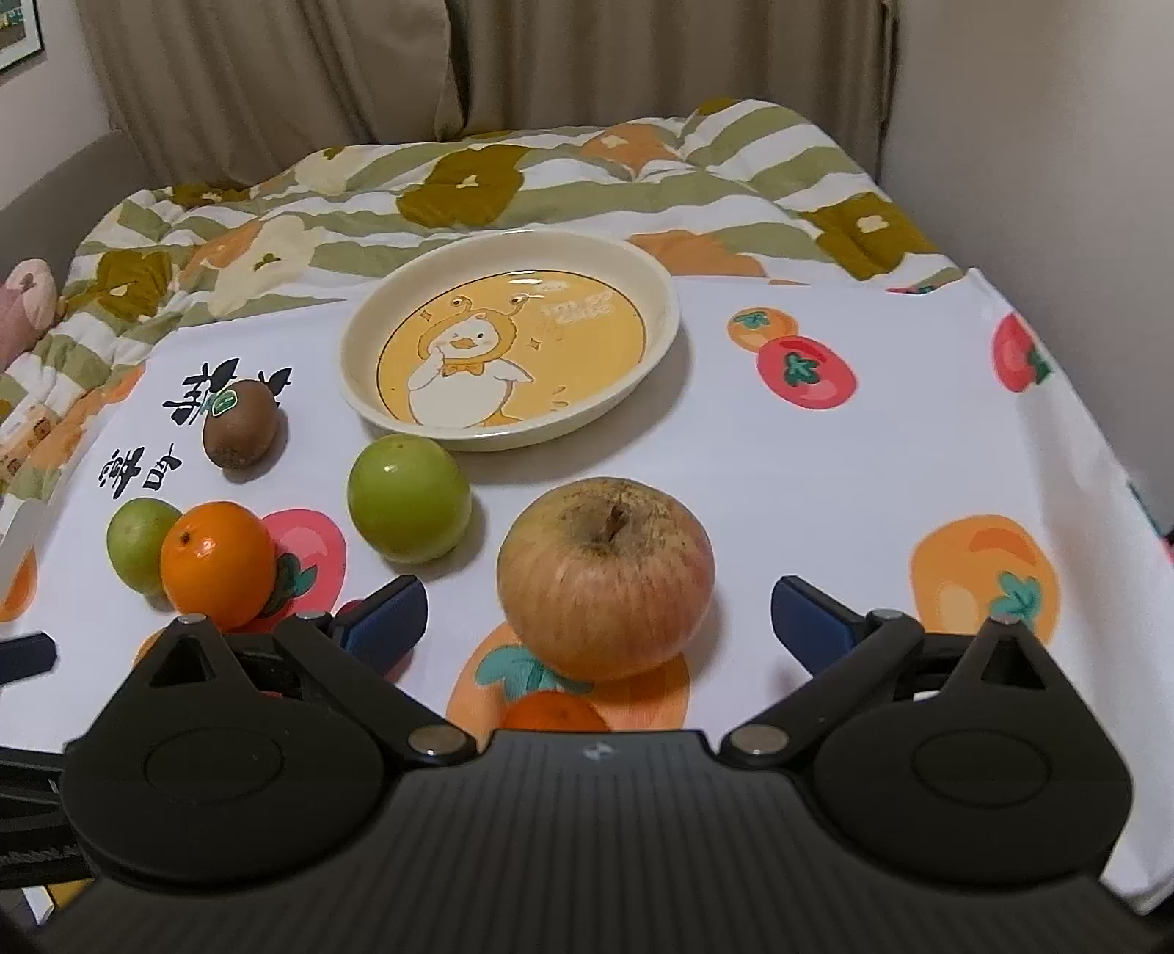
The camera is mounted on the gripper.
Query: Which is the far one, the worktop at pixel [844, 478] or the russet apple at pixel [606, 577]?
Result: the worktop
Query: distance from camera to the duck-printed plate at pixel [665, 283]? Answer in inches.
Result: around 11.9 in
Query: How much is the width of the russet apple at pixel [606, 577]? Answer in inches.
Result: around 2.7 in
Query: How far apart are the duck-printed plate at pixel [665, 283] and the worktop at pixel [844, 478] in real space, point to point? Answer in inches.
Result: around 5.8 in
